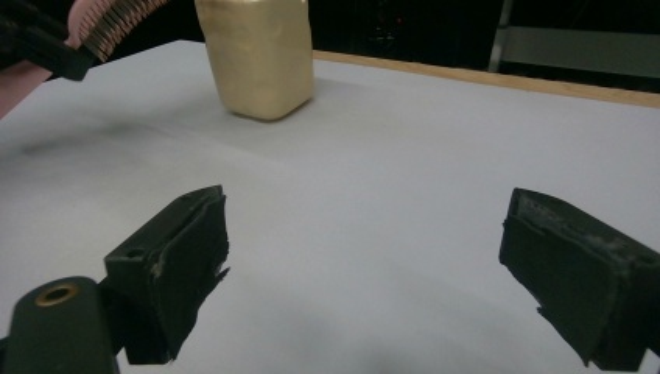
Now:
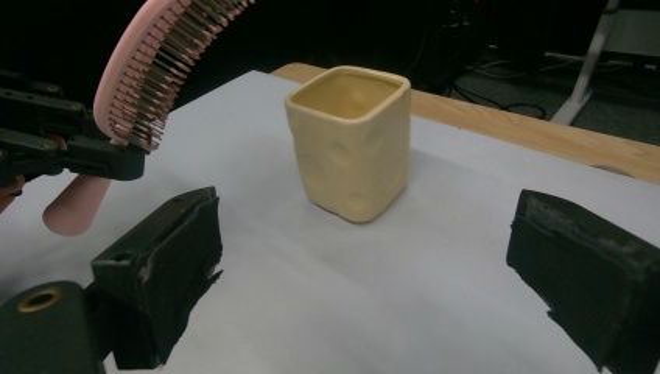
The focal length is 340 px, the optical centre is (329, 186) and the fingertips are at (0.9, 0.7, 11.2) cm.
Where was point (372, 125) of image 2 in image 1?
[270, 6]
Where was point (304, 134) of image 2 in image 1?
[214, 27]
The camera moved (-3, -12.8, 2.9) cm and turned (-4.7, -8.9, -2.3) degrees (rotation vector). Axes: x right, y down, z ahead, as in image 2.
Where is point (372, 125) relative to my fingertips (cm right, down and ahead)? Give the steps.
Match in image 1: (270, 6)
Lens distortion: small
With the camera's turn undone = (270, 6) rotated by (4.7, 8.9, 2.3) degrees = (330, -30)
Shift in y = -30 - 125 = -155 px
Pixels from centre = -30 - 186 = -216 px
Depth = (focal length * move down - pixels from centre * move ahead) / shift = (340 * (-12.8) - (-216) * 2.9) / (-155) = (-4352 - (-626.4)) / (-155) = -3725.6 / (-155) = 24.0 cm
Right of the camera = (x - centre x) * depth / focal length = (372 - 329) * 24.0 / 340 = 3.0 cm
Down from the camera = (y - centre y) * depth / focal length = (125 - 186) * 24.0 / 340 = -4.3 cm
Offset = (right, down, depth) - fingertips = (3.0, -4.3, 24.0) - (0.9, 0.7, 11.2) = (2.1, -5.0, 12.8) cm
Would closing now pinch that exact spot? no
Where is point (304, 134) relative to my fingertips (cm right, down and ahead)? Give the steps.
Match in image 1: (214, 27)
Lens distortion: small
With the camera's turn undone = (214, 27) rotated by (4.7, 8.9, 2.3) degrees = (274, -5)
Shift in y = -5 - 134 = -139 px
Pixels from centre = -5 - 186 = -191 px
Depth = (focal length * move down - pixels from centre * move ahead) / shift = (340 * (-12.8) - (-191) * 2.9) / (-139) = (-4352 - (-553.9)) / (-139) = -3798.1 / (-139) = 27.3 cm
Right of the camera = (x - centre x) * depth / focal length = (304 - 329) * 27.3 / 340 = -2.0 cm
Down from the camera = (y - centre y) * depth / focal length = (134 - 186) * 27.3 / 340 = -4.2 cm
Offset = (right, down, depth) - fingertips = (-2.0, -4.2, 27.3) - (0.9, 0.7, 11.2) = (-2.9, -4.9, 16.1) cm
Would closing now pinch that exact spot? no
